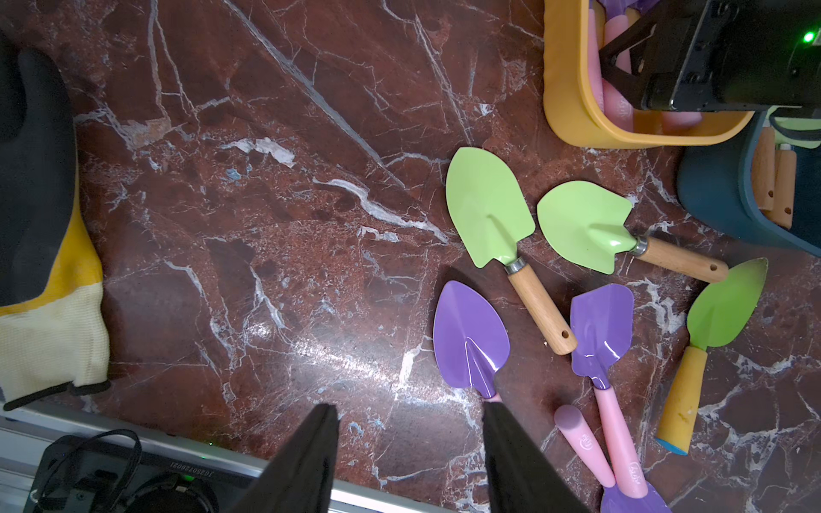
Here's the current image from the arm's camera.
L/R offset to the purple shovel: right 5.7cm
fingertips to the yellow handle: 35.2cm
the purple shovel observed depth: 26.3cm
